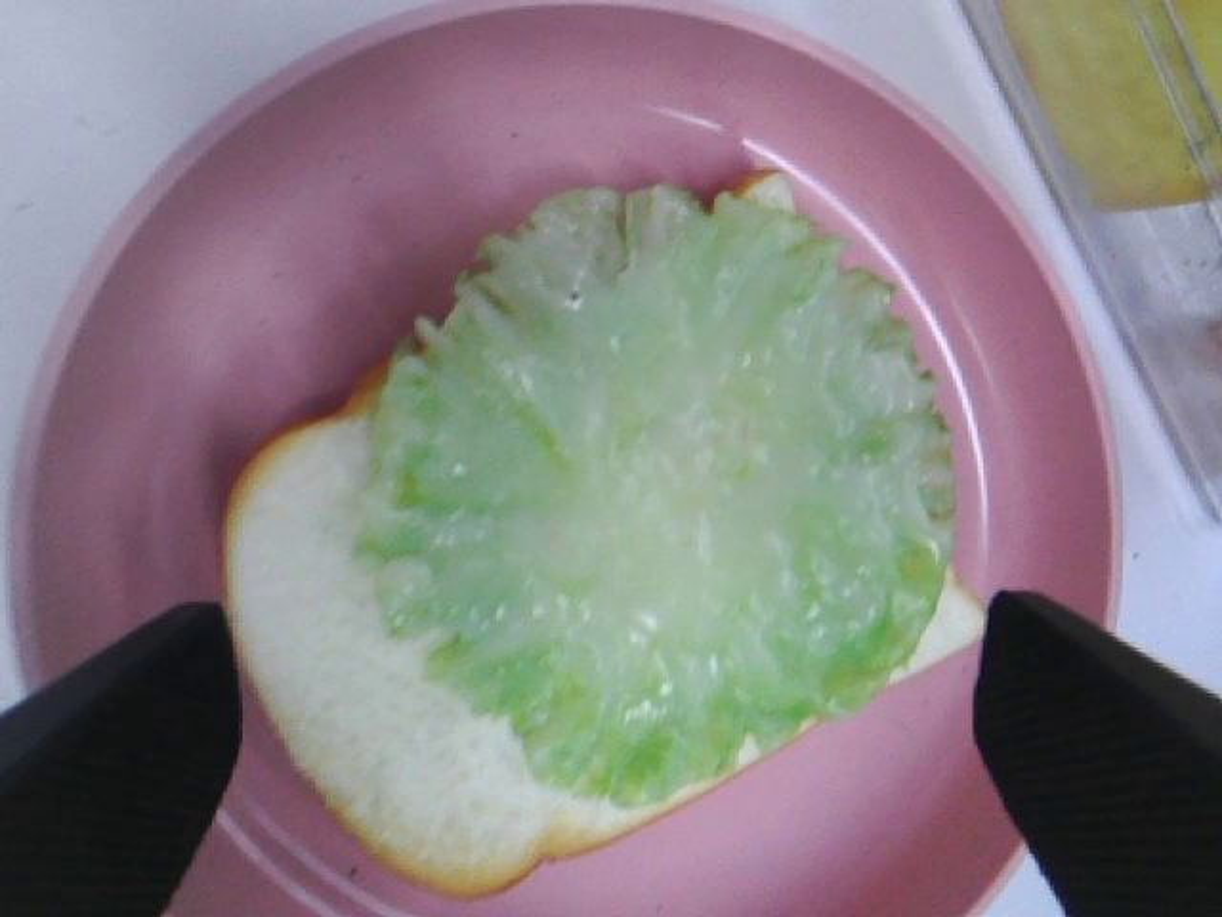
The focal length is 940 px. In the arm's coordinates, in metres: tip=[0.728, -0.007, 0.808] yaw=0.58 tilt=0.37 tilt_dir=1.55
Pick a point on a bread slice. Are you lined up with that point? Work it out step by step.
Bread slice: at (422, 774)
Spot straight below the gripper: (539, 575)
Offset right in the image ≈ -0.020 m
Offset up in the image ≈ -0.036 m
Image right, in the arm's axes = (cos(yaw), sin(yaw)) = (cos(0.58), sin(0.58)) = (0.836, 0.548)
Image up, in the arm's axes = (-sin(yaw), cos(yaw)) = (-0.548, 0.836)
Move = offset right * image right + offset up * image up = -0.020 * (0.836, 0.548) + (-0.036) * (-0.548, 0.836) = (0.003, -0.041) m
Goal = tip + move = (0.728, -0.007) + (0.003, -0.041) = (0.731, -0.048) m
Length of the move = sqrt(0.003^2 + (-0.041)^2) = 0.041 m
Lined up (within 0.02 m)? 0.041 >= 0.02, so no
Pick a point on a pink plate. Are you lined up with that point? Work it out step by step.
Pink plate: at (277, 256)
Spot straight below the gripper: (539, 575)
Offset right in the image ≈ -0.047 m
Offset up in the image ≈ 0.058 m
Image right, in the arm's axes = (cos(yaw), sin(yaw)) = (cos(0.58), sin(0.58)) = (0.836, 0.548)
Image up, in the arm's axes = (-sin(yaw), cos(yaw)) = (-0.548, 0.836)
Move = offset right * image right + offset up * image up = -0.047 * (0.836, 0.548) + 0.058 * (-0.548, 0.836) = (-0.071, 0.023) m
Goal = tip + move = (0.728, -0.007) + (-0.071, 0.023) = (0.657, 0.016) m
Length of the move = sqrt((-0.071)^2 + 0.023^2) = 0.075 m
Lined up (within 0.02 m)? 0.075 >= 0.02, so no
